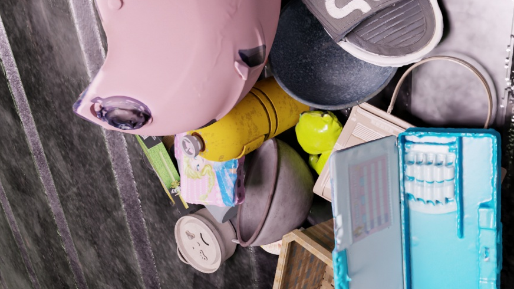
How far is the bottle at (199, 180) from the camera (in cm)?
84.9
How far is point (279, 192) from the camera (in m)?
0.665
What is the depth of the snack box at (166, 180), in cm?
88.1
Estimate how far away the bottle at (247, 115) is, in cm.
63.4
